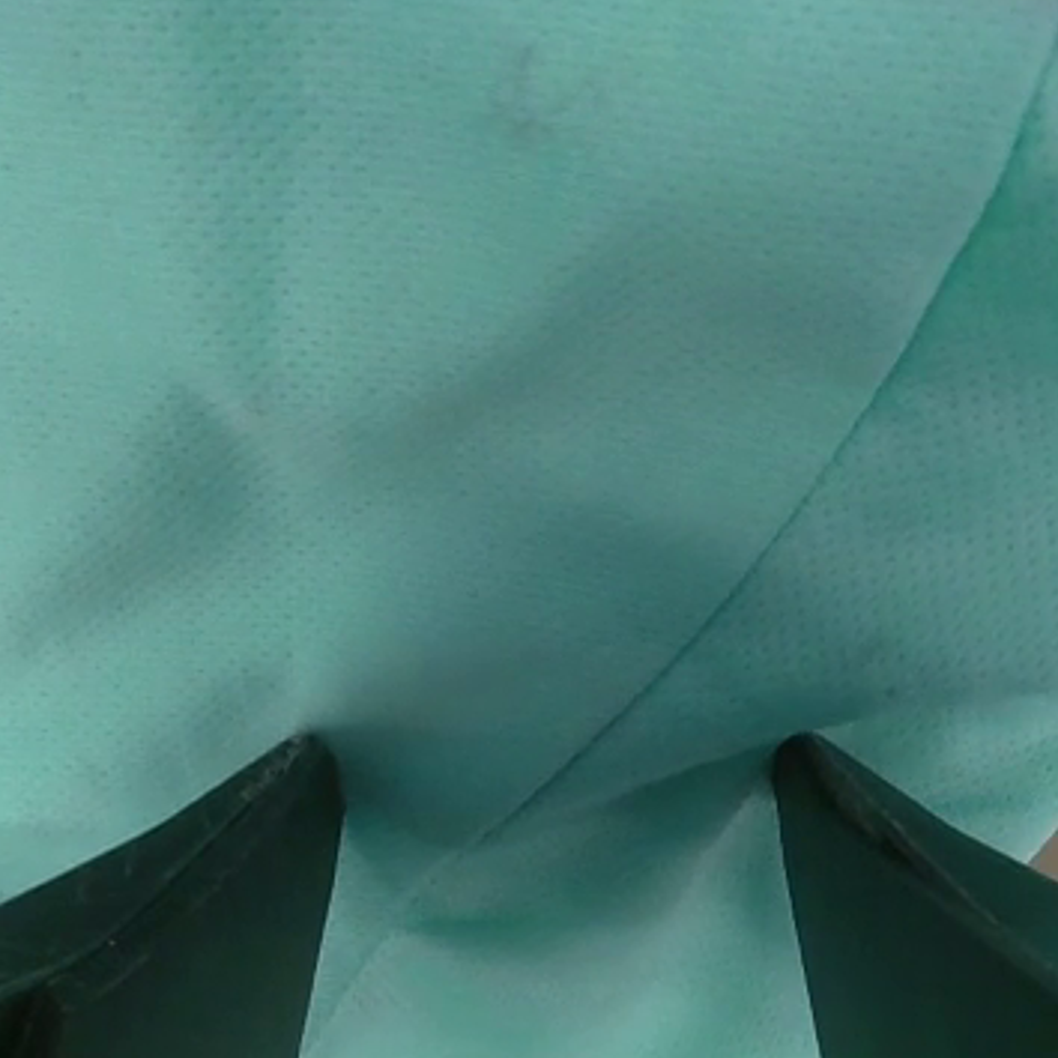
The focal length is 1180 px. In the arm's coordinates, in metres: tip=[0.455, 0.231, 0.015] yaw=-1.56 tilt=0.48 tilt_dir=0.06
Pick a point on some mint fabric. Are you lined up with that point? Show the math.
Mint fabric: at (554, 345)
Where the gripper would land: (550, 757)
Error right in the picture: about 0.002 m
Error up in the picture: about 0.053 m
Picture right, in the arm's axes = (cos(yaw), sin(yaw)) = (cos(-1.56), sin(-1.56)) = (0.011, -1.000)
Picture up, in the arm's axes = (-sin(yaw), cos(yaw)) = (1.000, 0.011)
Move = error right * picture right + error up * picture up = 0.002 * (0.011, -1.000) + 0.053 * (1.000, 0.011) = (0.053, -0.001) m
New position = tip + move = (0.455, 0.231) + (0.053, -0.001) = (0.508, 0.230) m
Distance to move = sqrt(0.053^2 + (-0.001)^2) = 0.053 m
Lined up (within 0.02 m)? 0.053 >= 0.02, so no
